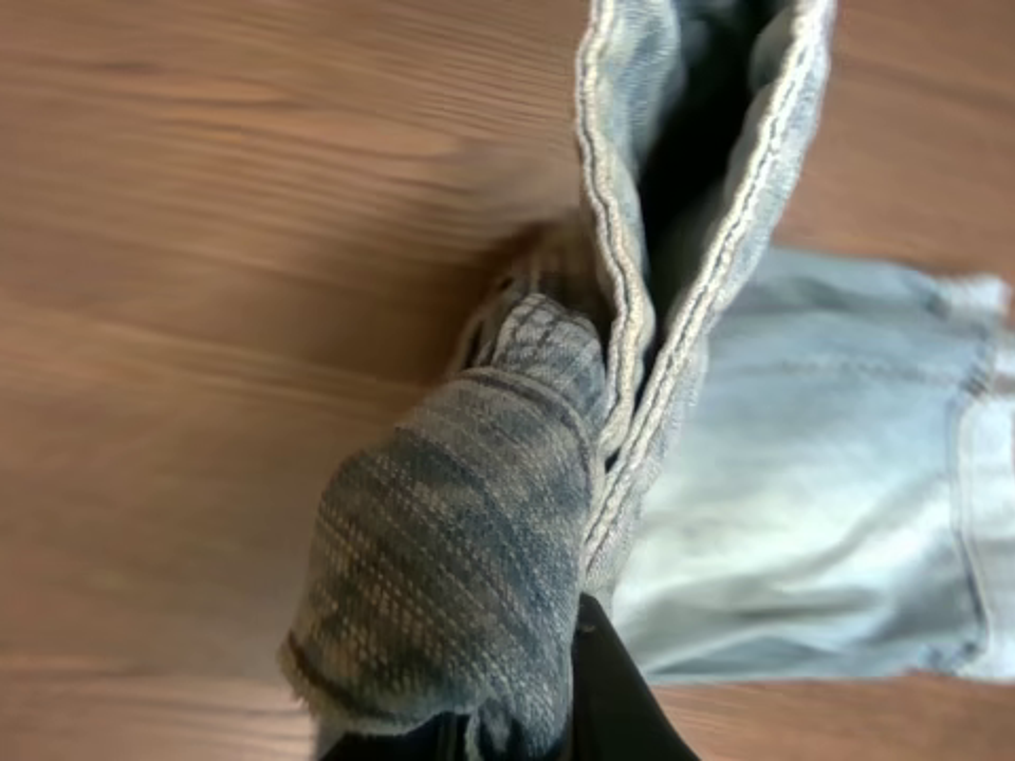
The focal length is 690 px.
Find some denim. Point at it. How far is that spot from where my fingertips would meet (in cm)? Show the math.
Where the fingertips would meet: pixel (507, 625), depth: about 9.5 cm
Denim: pixel (834, 563), depth: about 36.2 cm
Ahead = object depth - fingertip depth = 36.2 - 9.5 = 26.7 cm
Right of the fingertips: about 17.0 cm
Down from the fingertips: about 6.2 cm
Distance = sqrt(ahead^2 + right^2 + down^2) = sqrt(26.7^2 + 17.0^2 + 6.2^2) = 32.3 cm
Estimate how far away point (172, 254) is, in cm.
32.6
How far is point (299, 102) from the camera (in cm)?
32.9
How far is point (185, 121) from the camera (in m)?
0.325
